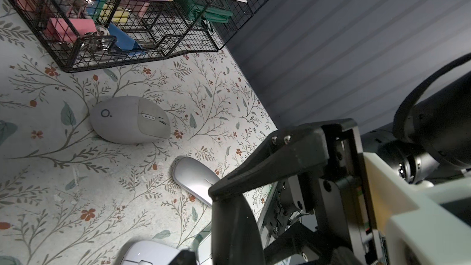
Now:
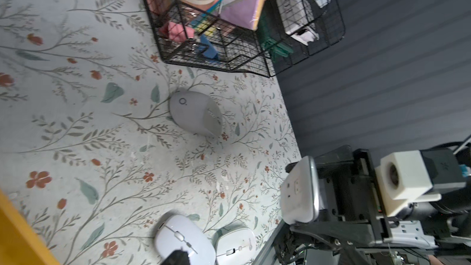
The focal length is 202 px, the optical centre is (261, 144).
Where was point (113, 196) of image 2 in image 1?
[43, 255]
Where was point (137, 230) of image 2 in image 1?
out of view
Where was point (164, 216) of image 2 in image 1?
[124, 248]
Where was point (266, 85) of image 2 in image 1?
[216, 61]
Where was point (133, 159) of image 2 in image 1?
[60, 202]
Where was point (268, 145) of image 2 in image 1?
[234, 126]
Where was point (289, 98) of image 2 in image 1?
[248, 67]
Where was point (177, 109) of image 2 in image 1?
[101, 125]
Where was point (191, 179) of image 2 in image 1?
[148, 196]
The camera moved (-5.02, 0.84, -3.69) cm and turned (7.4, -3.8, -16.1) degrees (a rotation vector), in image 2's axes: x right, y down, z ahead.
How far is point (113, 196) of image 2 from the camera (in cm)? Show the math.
Match in image 1: (43, 255)
Lens distortion: small, but non-square pixels can throw off triangulation
Estimated depth: about 24.0 cm
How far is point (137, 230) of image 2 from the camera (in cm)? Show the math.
Match in image 1: out of view, so can't triangulate
Estimated depth: about 25.3 cm
